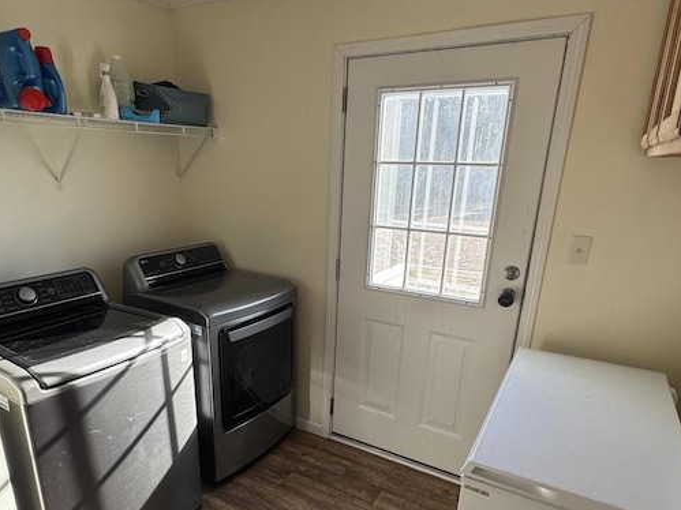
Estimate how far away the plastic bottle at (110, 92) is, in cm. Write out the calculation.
Edges: (103, 63), (111, 120)
Actual size: about 26.0 cm
Size in pixels = sqrt((111 - 103)^2 + (120 - 63)^2) = 58 px
Focal length: about 460 px
Distance = focal length * actual size / size in pixels = 460 * 26.0 / 58 = 206.2 cm
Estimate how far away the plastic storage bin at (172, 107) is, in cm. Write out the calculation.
Edges: (134, 100), (211, 107)
Actual size: about 38.3 cm
Size in pixels = sqrt((211 - 134)^2 + (107 - 100)^2) = 77 px
Distance = focal length * actual size / size in pixels = 460 * 38.3 / 77 = 228.8 cm
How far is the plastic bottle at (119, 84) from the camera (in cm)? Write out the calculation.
Edges: (114, 55), (129, 107)
Actual size: about 25.2 cm
Size in pixels = sqrt((129 - 114)^2 + (107 - 55)^2) = 54 px
Distance = focal length * actual size / size in pixels = 460 * 25.2 / 54 = 214.7 cm
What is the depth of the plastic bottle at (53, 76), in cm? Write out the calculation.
Edges: (45, 46), (58, 114)
Actual size: about 27.2 cm
Size in pixels = sqrt((58 - 45)^2 + (114 - 46)^2) = 69 px
Distance = focal length * actual size / size in pixels = 460 * 27.2 / 69 = 181.3 cm
